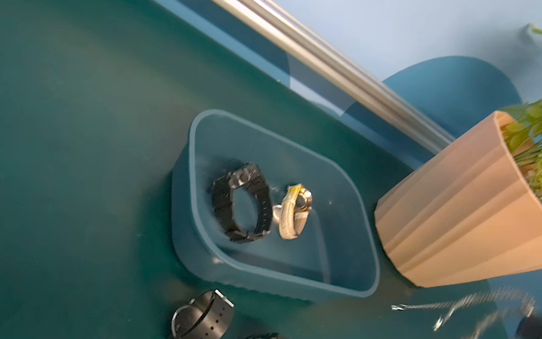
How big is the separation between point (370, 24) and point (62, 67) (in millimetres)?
426

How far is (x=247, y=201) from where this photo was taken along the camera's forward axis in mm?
392

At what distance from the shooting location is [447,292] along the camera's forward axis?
613 millimetres

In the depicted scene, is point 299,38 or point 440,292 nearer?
point 299,38

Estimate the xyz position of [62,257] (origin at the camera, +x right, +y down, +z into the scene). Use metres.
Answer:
(-0.162, 0.063, 0.231)

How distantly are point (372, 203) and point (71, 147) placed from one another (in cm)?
46.0

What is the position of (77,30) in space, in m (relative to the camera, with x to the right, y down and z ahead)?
(-0.208, -0.140, 0.349)

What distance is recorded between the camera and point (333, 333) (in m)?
0.394

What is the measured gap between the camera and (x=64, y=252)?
0.234 metres

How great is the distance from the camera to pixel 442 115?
69.0 cm

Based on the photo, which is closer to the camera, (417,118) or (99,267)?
(99,267)

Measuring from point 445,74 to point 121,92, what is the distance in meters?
0.508

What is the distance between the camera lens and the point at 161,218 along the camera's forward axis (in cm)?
30.9

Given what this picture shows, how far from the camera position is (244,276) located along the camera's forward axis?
0.952 ft

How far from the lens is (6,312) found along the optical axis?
189 mm

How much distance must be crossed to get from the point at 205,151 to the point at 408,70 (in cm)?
39.3
